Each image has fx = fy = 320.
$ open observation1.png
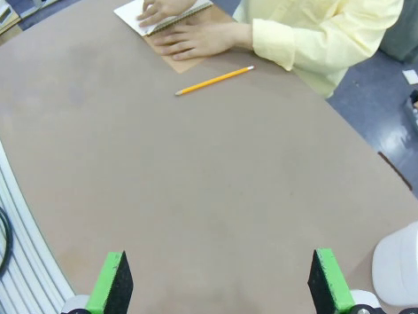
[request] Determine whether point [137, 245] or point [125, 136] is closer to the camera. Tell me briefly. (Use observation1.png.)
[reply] It looks like point [137, 245] is nearer.
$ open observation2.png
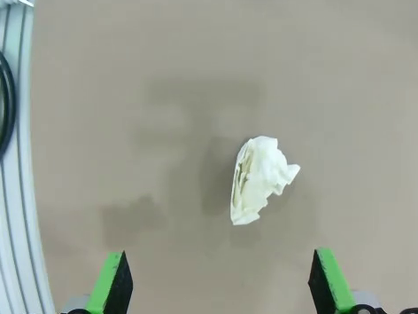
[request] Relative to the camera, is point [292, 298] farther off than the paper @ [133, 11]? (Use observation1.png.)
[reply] No.
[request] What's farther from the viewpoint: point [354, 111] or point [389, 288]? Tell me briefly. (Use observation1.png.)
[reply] The farther one is point [354, 111].
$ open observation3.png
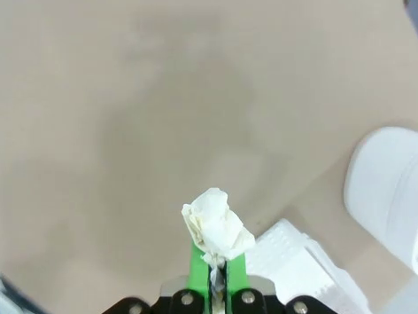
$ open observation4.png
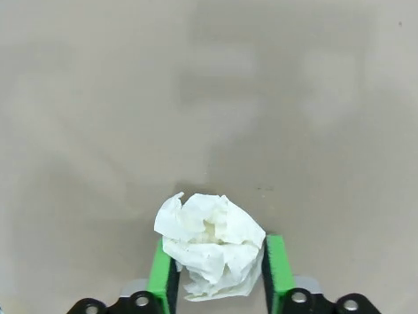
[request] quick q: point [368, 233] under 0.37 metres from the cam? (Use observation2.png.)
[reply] Yes.
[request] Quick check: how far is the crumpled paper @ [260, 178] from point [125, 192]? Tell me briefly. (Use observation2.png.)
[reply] It comes to 0.096 metres.
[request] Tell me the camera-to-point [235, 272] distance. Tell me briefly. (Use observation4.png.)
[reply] Estimated at 0.124 metres.
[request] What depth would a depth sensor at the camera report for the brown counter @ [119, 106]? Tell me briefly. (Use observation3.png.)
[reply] Around 0.305 metres.
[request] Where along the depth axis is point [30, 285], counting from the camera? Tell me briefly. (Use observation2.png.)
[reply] 0.364 metres, roughly.
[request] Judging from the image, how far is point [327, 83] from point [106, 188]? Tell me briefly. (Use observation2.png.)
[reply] Somewhere around 0.180 metres.
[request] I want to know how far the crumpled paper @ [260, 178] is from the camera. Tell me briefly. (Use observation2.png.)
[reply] Close to 0.211 metres.
